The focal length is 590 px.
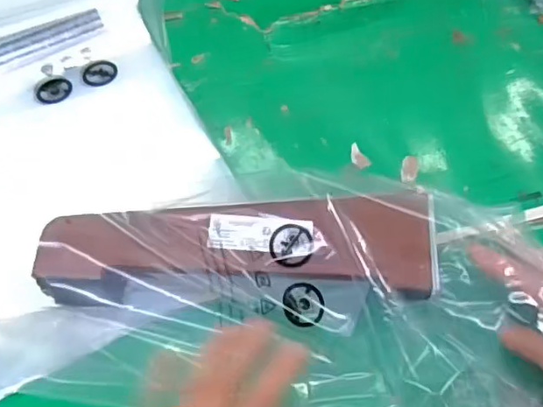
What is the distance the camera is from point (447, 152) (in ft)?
1.75

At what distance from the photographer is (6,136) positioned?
551 mm

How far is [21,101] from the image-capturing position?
1.848 ft

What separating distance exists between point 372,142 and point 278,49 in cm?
14.3

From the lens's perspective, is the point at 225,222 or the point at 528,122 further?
the point at 528,122

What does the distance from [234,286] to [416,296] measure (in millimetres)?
135

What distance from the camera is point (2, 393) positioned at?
17.73 inches

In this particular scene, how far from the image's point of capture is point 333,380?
0.44 m

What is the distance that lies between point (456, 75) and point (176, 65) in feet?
0.92

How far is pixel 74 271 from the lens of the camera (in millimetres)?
448

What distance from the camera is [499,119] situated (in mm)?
548

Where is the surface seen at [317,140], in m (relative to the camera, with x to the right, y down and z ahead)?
(0.043, -0.058, 0.544)

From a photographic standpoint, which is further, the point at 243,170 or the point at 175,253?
the point at 243,170

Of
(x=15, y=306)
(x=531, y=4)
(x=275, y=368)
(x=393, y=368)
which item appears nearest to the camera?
(x=275, y=368)

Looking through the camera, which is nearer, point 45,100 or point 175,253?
point 175,253

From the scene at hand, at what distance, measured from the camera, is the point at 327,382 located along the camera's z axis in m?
0.44

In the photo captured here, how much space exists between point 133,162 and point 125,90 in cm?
7.6

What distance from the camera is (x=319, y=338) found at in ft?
1.50

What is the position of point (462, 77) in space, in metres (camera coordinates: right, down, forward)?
(0.189, -0.125, 0.577)

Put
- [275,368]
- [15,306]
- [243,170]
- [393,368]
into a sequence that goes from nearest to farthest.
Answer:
[275,368] → [393,368] → [15,306] → [243,170]

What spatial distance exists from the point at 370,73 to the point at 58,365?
1.278ft

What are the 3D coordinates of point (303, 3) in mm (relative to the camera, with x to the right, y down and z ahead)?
(34, -210, 622)

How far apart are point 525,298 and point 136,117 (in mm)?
373
